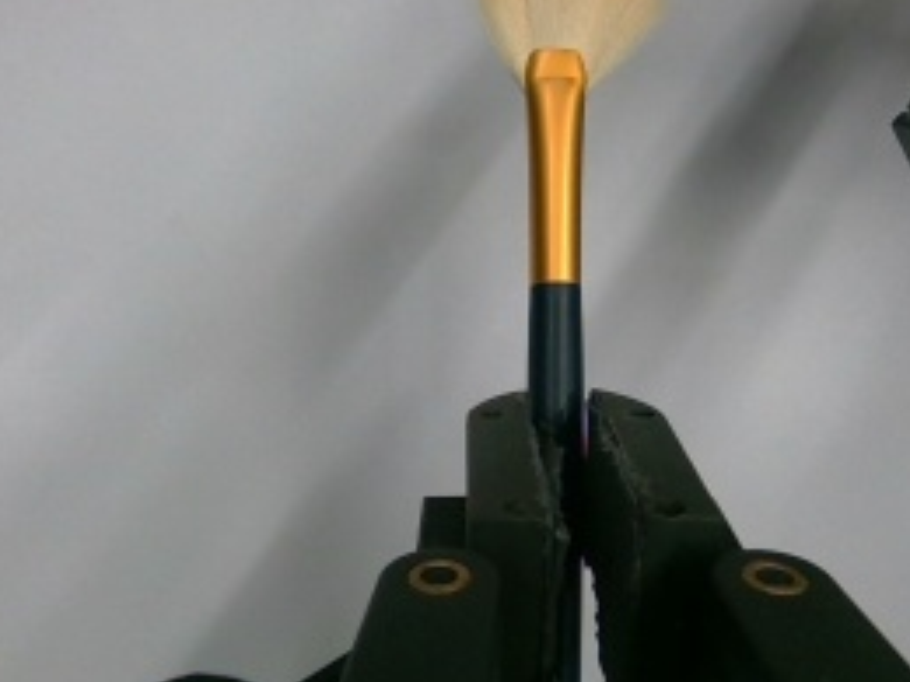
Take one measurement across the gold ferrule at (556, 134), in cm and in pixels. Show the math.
True size: about 2.9 cm
Edges: (556, 50), (556, 281)
Size in the image = 281 - 50 = 231 px
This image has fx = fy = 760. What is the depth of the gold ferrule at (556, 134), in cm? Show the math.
Distance from the camera = focal length * true size / size in the image = 760 * 2.9 / 231 = 9.5 cm
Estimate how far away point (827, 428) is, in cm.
17.8
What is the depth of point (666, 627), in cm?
7.4
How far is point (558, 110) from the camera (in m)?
0.094
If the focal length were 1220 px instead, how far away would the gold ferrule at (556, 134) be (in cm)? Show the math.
Distance from the camera = focal length * true size / size in the image = 1220 * 2.9 / 231 = 15.3 cm
